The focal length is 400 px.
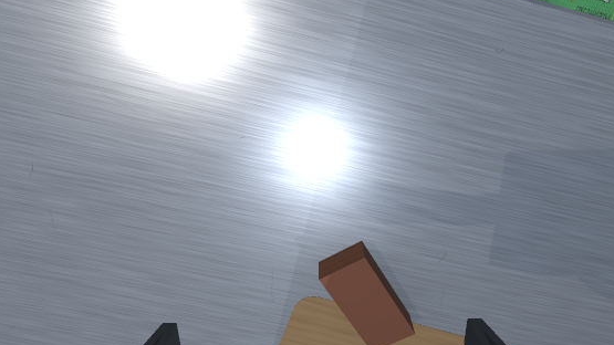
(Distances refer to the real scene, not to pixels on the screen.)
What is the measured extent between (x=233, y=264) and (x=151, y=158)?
8.0cm

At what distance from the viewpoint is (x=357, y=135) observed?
8.29 inches

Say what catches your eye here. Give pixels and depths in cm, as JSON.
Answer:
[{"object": "block", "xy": [365, 296], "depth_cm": 23.1}]

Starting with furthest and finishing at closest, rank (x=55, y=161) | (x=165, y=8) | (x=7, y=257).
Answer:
(x=7, y=257) → (x=55, y=161) → (x=165, y=8)

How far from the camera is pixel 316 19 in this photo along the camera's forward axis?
0.188m

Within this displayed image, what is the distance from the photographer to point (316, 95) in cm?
20.3

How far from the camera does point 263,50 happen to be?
0.195 meters

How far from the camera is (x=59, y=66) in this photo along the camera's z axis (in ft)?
0.658

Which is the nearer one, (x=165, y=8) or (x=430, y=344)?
(x=165, y=8)

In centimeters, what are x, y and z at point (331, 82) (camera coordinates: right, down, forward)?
(1.2, -4.5, 20.0)

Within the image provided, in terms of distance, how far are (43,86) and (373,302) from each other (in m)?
0.211

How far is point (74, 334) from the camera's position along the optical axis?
27.1 centimetres

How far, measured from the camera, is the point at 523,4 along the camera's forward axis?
7.22 inches

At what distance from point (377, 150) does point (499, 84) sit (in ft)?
0.227

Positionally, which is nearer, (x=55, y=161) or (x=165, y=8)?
(x=165, y=8)

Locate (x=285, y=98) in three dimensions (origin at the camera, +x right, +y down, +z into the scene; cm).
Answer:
(-1.1, -3.8, 20.4)

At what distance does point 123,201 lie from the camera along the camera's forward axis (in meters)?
0.230

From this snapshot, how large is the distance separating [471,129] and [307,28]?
0.329 feet
